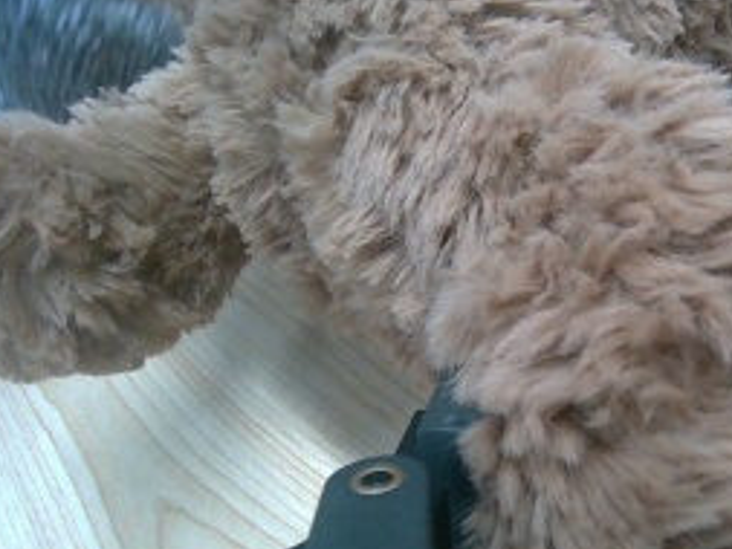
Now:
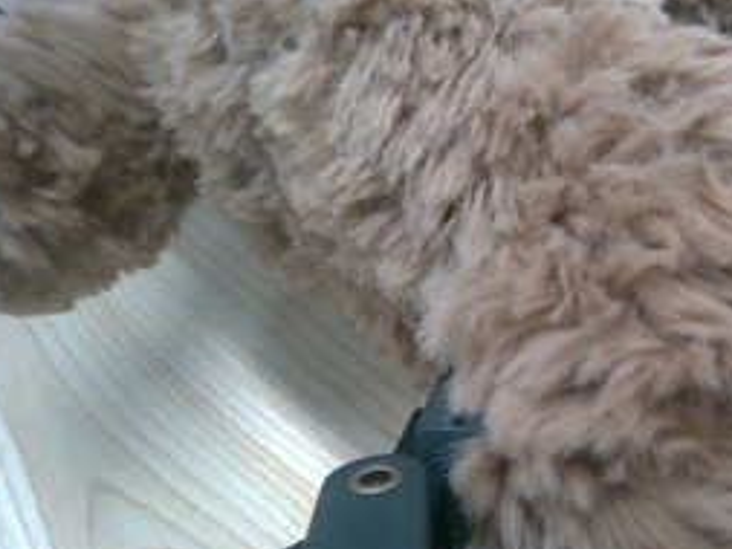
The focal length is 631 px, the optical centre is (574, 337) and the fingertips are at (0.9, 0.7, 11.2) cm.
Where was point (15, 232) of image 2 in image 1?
[87, 303]
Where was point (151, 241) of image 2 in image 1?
[206, 303]
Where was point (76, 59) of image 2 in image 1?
[137, 153]
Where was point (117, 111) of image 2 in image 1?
[171, 192]
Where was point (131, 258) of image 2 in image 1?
[189, 319]
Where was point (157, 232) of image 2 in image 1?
[210, 295]
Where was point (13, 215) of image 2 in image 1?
[85, 289]
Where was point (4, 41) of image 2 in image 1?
[79, 144]
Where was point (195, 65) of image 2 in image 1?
[236, 146]
